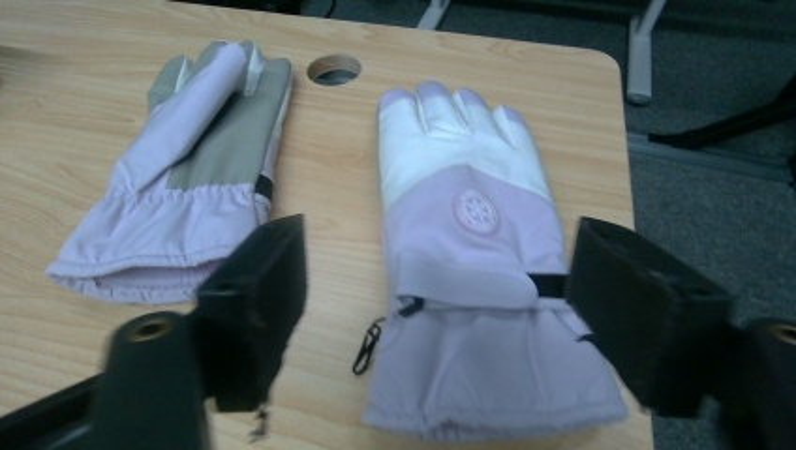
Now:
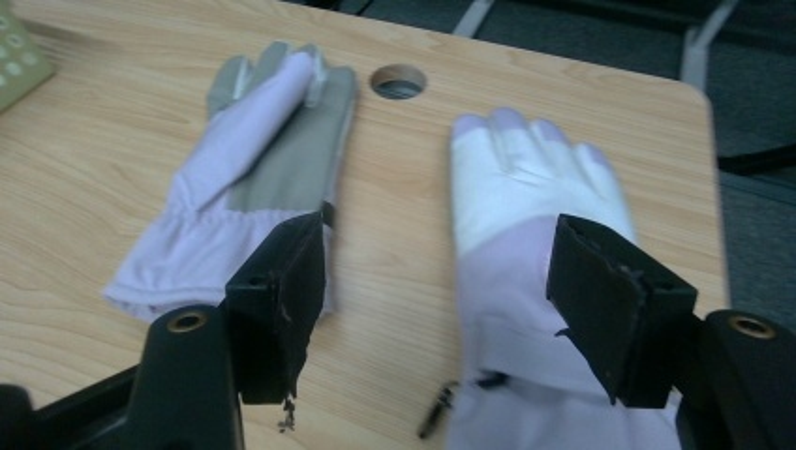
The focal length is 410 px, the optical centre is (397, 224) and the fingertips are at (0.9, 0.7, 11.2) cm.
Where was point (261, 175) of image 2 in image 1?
[201, 157]
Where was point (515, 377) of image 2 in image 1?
[428, 300]
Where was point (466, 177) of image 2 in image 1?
[390, 140]
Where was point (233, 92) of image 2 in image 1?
[174, 88]
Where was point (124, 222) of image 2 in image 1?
[71, 214]
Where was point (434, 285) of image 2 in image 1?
[368, 243]
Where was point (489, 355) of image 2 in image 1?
[404, 282]
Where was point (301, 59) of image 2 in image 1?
[232, 48]
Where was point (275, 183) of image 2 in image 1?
[214, 162]
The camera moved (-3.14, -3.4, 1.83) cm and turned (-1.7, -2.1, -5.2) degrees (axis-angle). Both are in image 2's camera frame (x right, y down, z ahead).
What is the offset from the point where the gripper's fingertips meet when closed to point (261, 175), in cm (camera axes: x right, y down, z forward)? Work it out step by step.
Same point in image 1: (201, 157)
Lens distortion: small
Without the rotation = (201, 157) rotated by (1.7, 2.1, 5.2) degrees = (225, 129)
Parallax in y = 129 - 175 = -46 px
Pixels from centre = 129 - 224 = -95 px
Depth = (focal length * move down - pixels from centre * move ahead) / parallax = (410 * (-3.4) - (-95) * 1.83) / (-46) = (-1394 - (-173.85)) / (-46) = -1220.15 / (-46) = 26.5 cm
Right of the camera = (x - centre x) * depth / focal length = (261 - 397) * 26.5 / 410 = -8.8 cm
Down from the camera = (y - centre y) * depth / focal length = (175 - 224) * 26.5 / 410 = -3.2 cm
From the fingertips = (right, down, depth) - fingertips = (-8.8, -3.2, 26.5) - (0.9, 0.7, 11.2) = (-9.7, -3.9, 15.3) cm
Between the fingers? no
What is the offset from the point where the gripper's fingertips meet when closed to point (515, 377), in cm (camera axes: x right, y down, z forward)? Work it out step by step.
Same point in image 1: (428, 300)
Lens distortion: small
Without the rotation = (428, 300) rotated by (1.7, 2.1, 5.2) degrees = (436, 291)
Parallax in y = 291 - 377 = -86 px
Pixels from centre = 291 - 224 = 67 px
Depth = (focal length * move down - pixels from centre * move ahead) / parallax = (410 * (-3.4) - 67 * 1.83) / (-86) = (-1394 - 122.61) / (-86) = -1516.61 / (-86) = 17.6 cm
Right of the camera = (x - centre x) * depth / focal length = (515 - 397) * 17.6 / 410 = 5.1 cm
Down from the camera = (y - centre y) * depth / focal length = (377 - 224) * 17.6 / 410 = 6.6 cm
From the fingertips = (right, down, depth) - fingertips = (5.1, 6.6, 17.6) - (0.9, 0.7, 11.2) = (4.2, 5.9, 6.4) cm
Between the fingers? no
